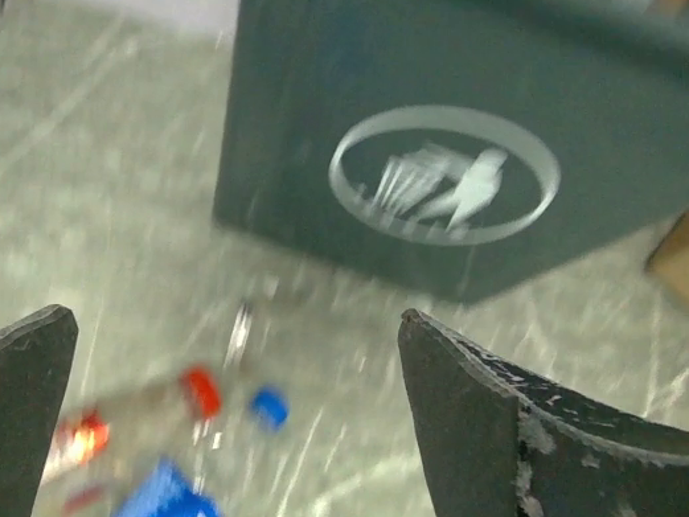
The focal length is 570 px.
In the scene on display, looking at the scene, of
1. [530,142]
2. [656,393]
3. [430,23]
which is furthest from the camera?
[656,393]

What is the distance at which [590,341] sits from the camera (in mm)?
593

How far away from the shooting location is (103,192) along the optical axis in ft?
1.596

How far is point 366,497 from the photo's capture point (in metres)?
0.459

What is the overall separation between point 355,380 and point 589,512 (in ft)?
1.422

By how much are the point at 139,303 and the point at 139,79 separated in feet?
0.775

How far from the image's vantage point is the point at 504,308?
576 mm

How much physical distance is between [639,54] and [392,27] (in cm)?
9.7

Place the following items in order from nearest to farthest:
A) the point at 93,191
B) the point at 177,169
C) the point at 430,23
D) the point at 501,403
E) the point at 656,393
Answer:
the point at 501,403 → the point at 430,23 → the point at 93,191 → the point at 177,169 → the point at 656,393

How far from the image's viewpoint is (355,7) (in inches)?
9.41

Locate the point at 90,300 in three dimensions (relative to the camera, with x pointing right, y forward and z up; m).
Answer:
(-0.209, 0.445, -0.035)

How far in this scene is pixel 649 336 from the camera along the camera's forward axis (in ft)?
2.034

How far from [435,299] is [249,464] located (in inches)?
8.71

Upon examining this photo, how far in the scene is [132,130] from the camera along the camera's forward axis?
52.1 cm

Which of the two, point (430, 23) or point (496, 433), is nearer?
point (496, 433)

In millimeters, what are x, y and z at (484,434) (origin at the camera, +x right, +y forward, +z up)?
(23, 99, -29)

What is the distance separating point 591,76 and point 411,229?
0.171 meters

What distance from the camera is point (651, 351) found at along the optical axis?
613mm

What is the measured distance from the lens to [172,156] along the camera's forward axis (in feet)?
1.718

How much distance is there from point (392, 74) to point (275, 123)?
81mm

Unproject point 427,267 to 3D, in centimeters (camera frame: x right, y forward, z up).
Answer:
(6.4, 46.8, -0.7)

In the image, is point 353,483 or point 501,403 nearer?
point 501,403

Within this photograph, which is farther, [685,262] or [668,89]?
[685,262]
